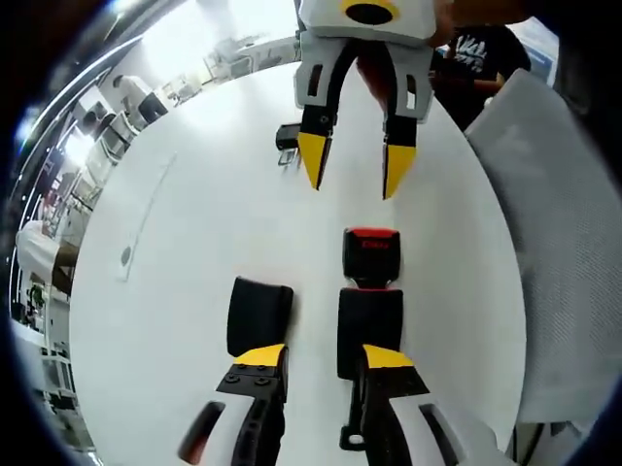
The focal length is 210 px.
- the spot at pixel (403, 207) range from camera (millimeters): 204
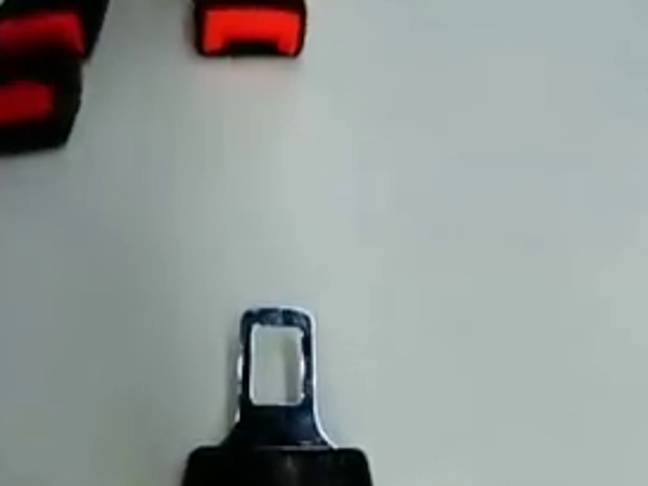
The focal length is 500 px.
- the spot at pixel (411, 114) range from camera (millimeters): 218
